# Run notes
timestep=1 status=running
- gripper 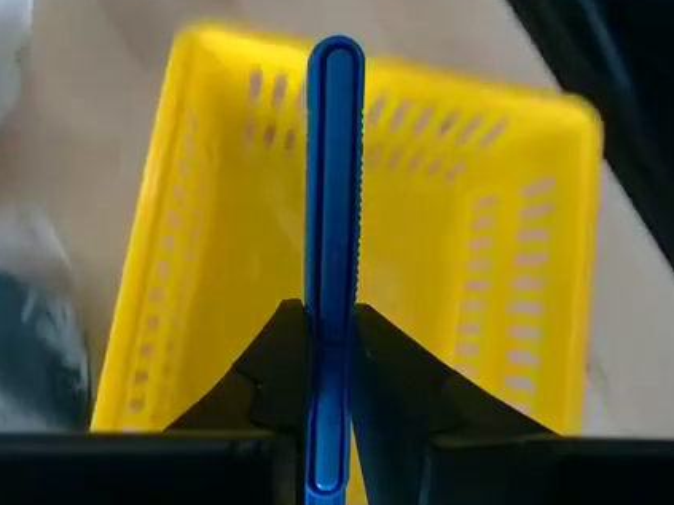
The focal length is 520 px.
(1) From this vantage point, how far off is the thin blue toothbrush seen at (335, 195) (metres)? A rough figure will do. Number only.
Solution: 0.09
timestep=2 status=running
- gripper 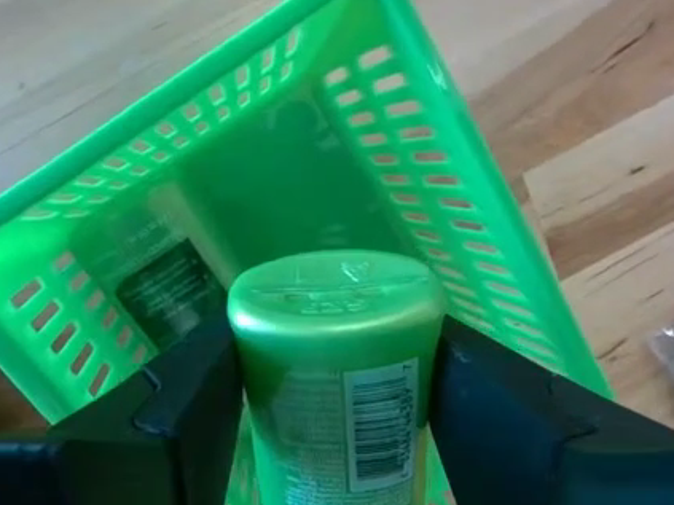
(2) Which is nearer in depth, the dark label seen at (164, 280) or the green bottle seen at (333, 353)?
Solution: green bottle
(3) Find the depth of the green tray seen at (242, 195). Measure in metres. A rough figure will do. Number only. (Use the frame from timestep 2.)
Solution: 0.17
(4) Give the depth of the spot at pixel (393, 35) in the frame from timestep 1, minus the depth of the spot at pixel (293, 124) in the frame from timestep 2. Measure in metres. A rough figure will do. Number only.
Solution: 0.04
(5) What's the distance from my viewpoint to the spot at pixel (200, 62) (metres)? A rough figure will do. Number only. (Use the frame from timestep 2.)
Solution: 0.11
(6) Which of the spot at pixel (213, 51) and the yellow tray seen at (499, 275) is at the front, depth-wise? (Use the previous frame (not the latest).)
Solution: spot at pixel (213, 51)
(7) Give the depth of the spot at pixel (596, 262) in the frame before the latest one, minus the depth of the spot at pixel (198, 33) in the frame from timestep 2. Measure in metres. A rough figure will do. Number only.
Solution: 0.05
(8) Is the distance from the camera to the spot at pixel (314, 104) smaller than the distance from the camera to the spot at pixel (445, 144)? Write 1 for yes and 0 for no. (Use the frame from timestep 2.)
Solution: 0
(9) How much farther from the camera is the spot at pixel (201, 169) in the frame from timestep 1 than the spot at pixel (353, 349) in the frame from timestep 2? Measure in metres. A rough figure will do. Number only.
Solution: 0.07
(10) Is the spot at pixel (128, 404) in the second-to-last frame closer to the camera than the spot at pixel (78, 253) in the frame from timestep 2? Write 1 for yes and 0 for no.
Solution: 1
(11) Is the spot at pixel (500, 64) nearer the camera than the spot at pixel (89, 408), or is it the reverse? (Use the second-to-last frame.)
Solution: spot at pixel (89, 408)
